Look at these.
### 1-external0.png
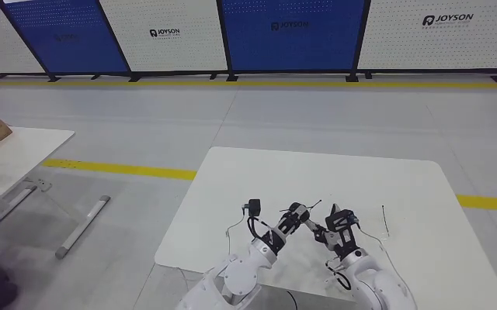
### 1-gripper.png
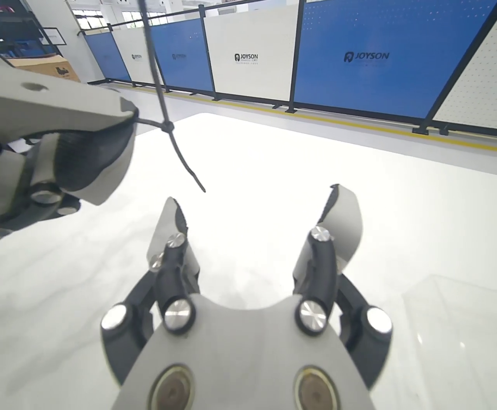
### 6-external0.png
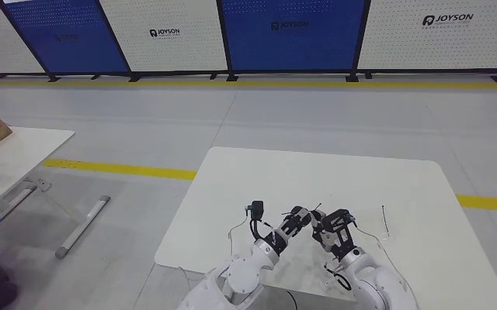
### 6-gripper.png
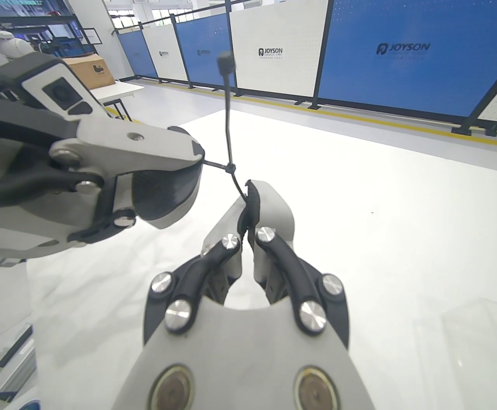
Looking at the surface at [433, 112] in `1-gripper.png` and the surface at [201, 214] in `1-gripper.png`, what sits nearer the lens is the surface at [201, 214] in `1-gripper.png`.
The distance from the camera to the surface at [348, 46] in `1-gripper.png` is one hundred fifty-two centimetres.
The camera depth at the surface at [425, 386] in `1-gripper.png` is thirteen centimetres.
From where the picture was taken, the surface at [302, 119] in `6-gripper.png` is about two hundred two centimetres away.
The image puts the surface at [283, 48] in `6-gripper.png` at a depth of two hundred seventeen centimetres.
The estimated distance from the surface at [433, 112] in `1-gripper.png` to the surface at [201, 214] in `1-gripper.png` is one hundred ninety-four centimetres.
